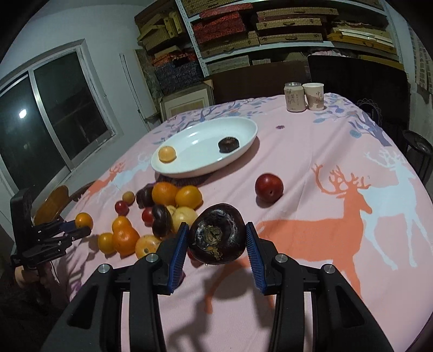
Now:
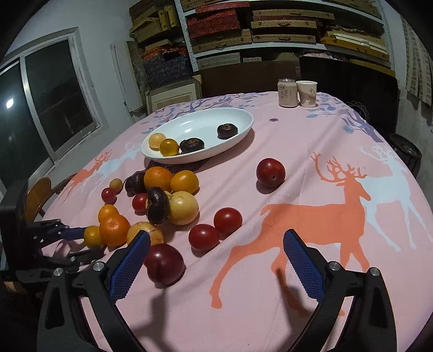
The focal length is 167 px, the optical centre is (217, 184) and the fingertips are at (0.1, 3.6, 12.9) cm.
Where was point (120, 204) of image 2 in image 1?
[131, 216]
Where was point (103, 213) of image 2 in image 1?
[117, 224]
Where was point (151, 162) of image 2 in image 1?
[160, 175]
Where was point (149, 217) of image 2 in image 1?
[154, 231]
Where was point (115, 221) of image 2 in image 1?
[126, 233]
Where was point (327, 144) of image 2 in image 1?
[332, 152]
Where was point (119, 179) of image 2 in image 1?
[131, 192]
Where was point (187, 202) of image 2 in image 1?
[187, 217]
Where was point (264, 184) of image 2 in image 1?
[262, 199]
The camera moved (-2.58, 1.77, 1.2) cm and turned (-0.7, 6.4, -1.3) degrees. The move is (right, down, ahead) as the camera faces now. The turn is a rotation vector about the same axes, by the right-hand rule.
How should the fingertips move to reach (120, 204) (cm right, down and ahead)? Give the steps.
Same point in image 1: (131, 216)
Lens distortion: too large to triangulate
Depth ≈ 25.7 cm
Right of the camera ≈ -17.2 cm
Down from the camera ≈ 3.6 cm
Offset = (right, down, depth) − fingertips = (-17.2, 3.6, 25.7) − (0.1, 3.6, 12.9) = (-17.3, 0.0, 12.8) cm
If I closed now, would that point be between the fingertips? no
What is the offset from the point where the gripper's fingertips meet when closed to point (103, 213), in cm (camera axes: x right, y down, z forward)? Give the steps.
Same point in image 1: (117, 224)
Lens distortion: too large to triangulate
Depth ≈ 20.0 cm
Right of the camera ≈ -16.7 cm
Down from the camera ≈ 4.3 cm
Offset = (right, down, depth) − fingertips = (-16.7, 4.3, 20.0) − (0.1, 3.6, 12.9) = (-16.8, 0.7, 7.1) cm
If I closed now, would that point be between the fingertips? no
